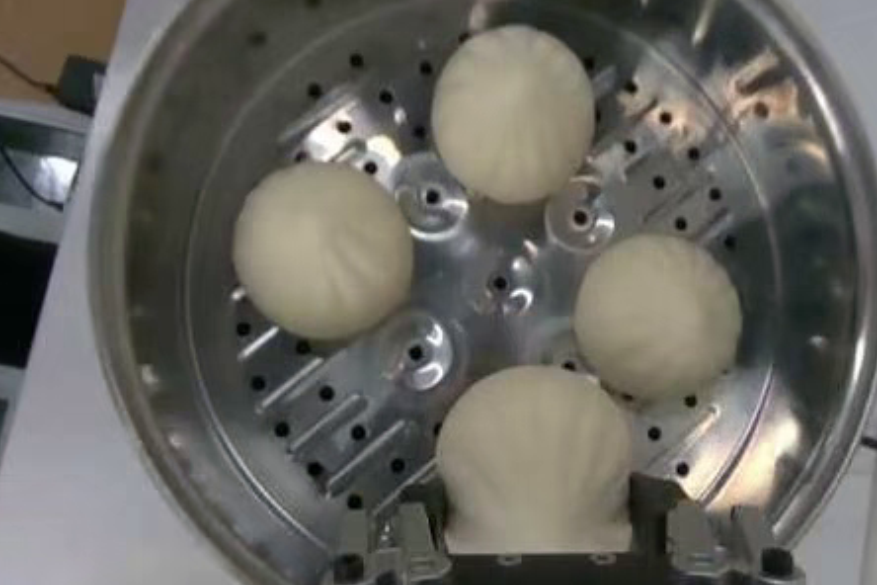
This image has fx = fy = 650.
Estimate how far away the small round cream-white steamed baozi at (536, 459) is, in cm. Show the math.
Real size ≈ 6.9 cm
Opposite edges: (439, 462), (631, 458)
Size in the image = √((631 − 439)² + (462 − 458)²) = 192 px
Distance from the camera = focal length × real size ÷ size in the image = 650 × 6.9 ÷ 192 = 23.4 cm
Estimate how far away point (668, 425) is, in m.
0.31
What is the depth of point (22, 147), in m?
0.95
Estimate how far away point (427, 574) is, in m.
0.15
